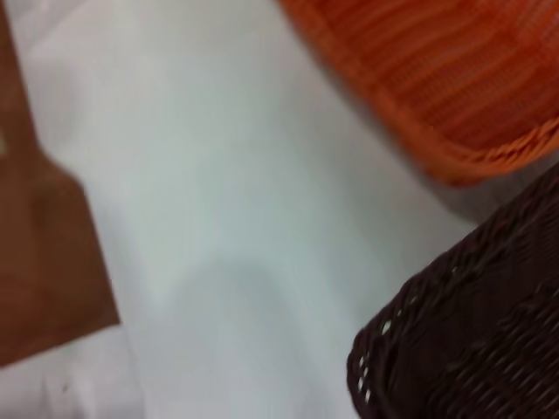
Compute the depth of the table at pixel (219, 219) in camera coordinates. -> The table at pixel (219, 219) sits 393 mm from the camera.
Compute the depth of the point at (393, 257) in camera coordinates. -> The point at (393, 257) sits 378 mm from the camera.
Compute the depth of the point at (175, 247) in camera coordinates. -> The point at (175, 247) sits 385 mm from the camera.
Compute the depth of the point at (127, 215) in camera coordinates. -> The point at (127, 215) sits 396 mm from the camera.
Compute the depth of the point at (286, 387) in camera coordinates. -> The point at (286, 387) sits 342 mm from the camera.
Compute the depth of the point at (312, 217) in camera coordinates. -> The point at (312, 217) sits 393 mm from the camera.
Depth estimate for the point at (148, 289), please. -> The camera sees the point at (148, 289) at a depth of 373 mm.
